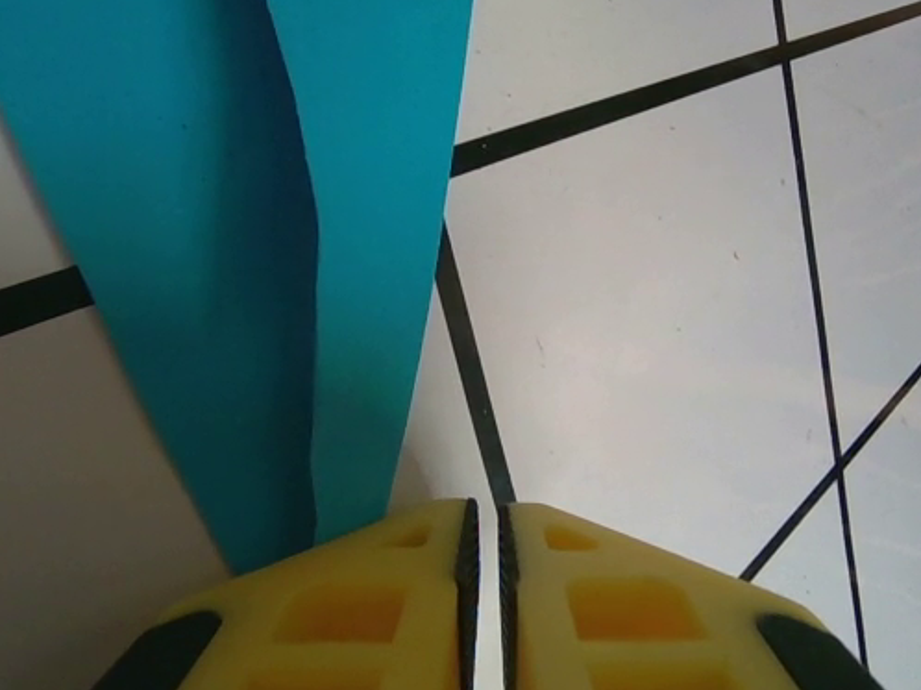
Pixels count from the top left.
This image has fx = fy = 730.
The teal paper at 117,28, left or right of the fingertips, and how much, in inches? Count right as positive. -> -1.4
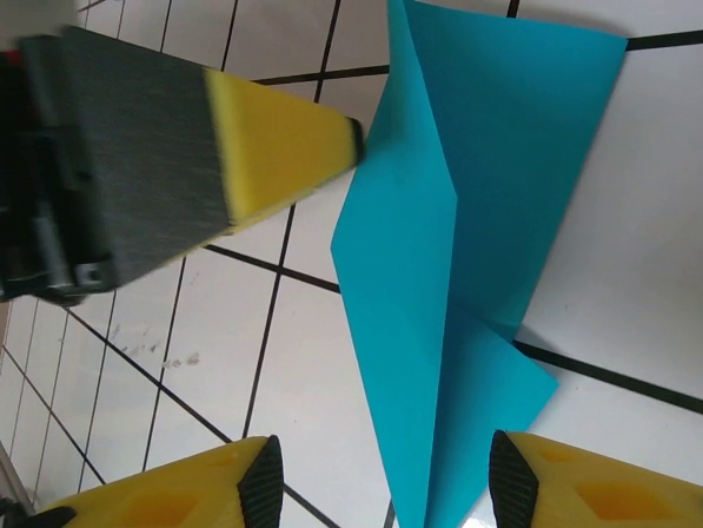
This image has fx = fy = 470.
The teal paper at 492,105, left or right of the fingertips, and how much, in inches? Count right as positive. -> 1.5
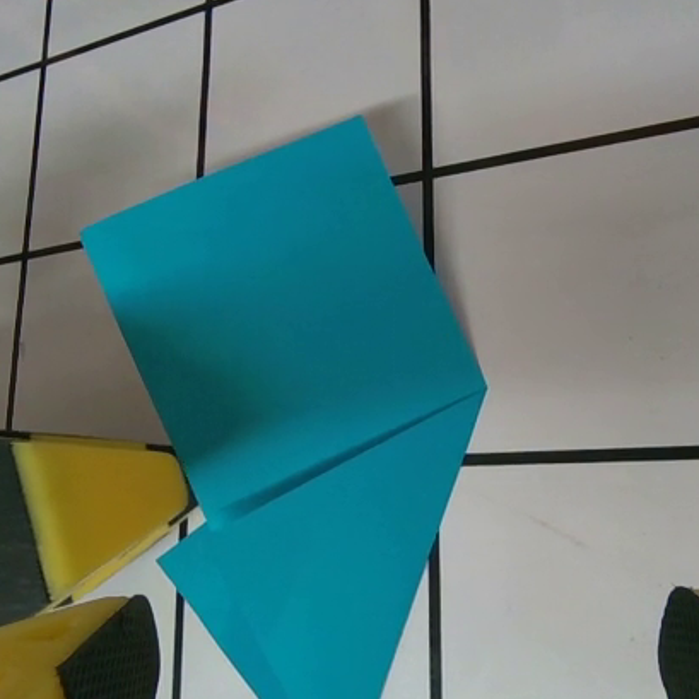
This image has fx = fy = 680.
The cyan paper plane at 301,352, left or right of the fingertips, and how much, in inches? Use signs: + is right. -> -1.3
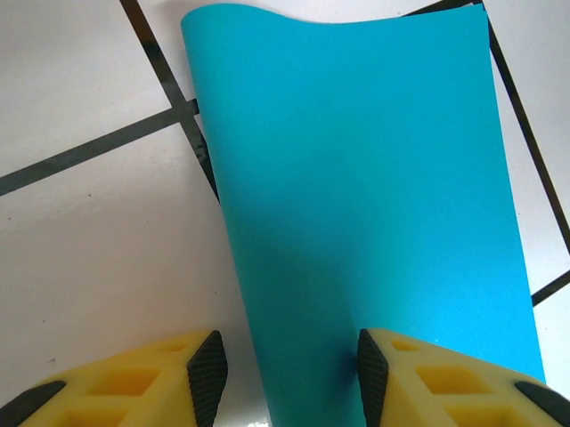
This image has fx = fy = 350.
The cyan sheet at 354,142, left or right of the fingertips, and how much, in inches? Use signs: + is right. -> 0.7
